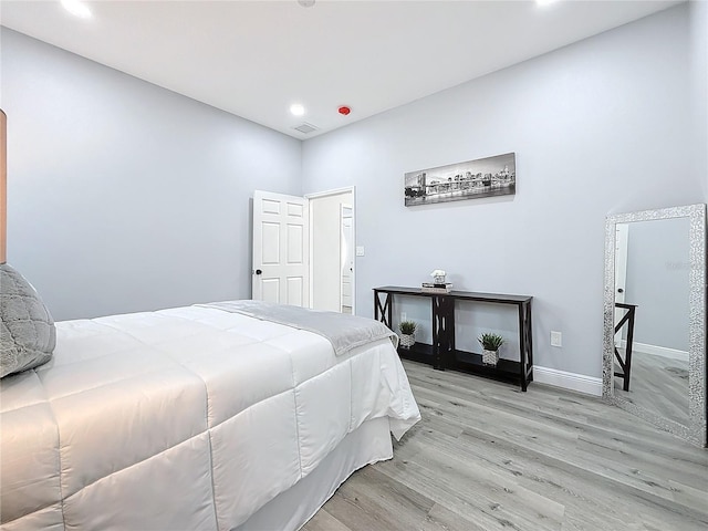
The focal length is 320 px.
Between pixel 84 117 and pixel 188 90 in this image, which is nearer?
pixel 84 117

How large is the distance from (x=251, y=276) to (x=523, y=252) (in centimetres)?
310

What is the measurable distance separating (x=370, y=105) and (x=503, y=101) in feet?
4.69

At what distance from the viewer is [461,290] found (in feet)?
10.7

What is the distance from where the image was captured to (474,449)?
181 centimetres

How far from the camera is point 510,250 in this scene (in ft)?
9.69

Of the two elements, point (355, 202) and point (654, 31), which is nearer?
point (654, 31)

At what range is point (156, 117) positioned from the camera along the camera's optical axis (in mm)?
3207

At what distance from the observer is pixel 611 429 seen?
203 cm

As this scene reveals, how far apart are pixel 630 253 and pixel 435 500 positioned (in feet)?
7.28

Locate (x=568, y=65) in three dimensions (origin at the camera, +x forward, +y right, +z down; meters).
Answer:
(2.65, 1.78, -1.66)

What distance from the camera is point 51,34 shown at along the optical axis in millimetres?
2488

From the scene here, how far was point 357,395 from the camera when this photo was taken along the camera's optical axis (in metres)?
1.52

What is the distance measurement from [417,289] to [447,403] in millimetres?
1337

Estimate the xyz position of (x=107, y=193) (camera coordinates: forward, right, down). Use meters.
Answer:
(2.90, -2.25, -0.66)

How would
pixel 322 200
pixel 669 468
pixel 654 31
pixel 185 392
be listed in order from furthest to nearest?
1. pixel 322 200
2. pixel 654 31
3. pixel 669 468
4. pixel 185 392

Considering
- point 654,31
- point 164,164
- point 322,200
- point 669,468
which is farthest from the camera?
point 322,200

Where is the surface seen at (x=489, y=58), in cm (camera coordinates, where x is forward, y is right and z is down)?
(280, 120, -183)

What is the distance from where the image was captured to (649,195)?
233 cm

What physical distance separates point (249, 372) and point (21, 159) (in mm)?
2865

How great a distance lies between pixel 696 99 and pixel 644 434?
7.07 feet

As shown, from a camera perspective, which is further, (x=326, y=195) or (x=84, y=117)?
(x=326, y=195)

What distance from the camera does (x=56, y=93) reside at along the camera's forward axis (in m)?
2.63
